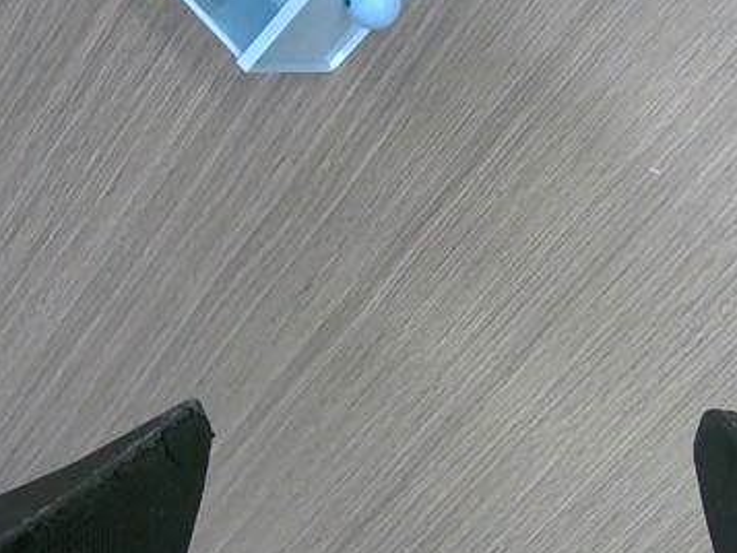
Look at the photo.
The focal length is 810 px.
I'd like to know which is nearer the camera: point (678, 341) or point (190, 438).
1) point (678, 341)
2) point (190, 438)
2

What's the camera's distance to point (562, 535)?
1) 69.4 cm
2) 143.6 cm
3) 16.2 cm
4) 33.5 cm
4

So is point (409, 504) further from the camera than 60 cm, would you say?
1) Yes
2) No
2

What depth does the camera see point (539, 494) at?
1) 18.9 cm
2) 33.4 cm
2

How much distance separates the camera from point (71, 89)?
1) 35.3 cm
2) 55.3 cm
1

What's the range from the camera to point (118, 374)?
1) 37.4 cm
2) 22.6 cm
1

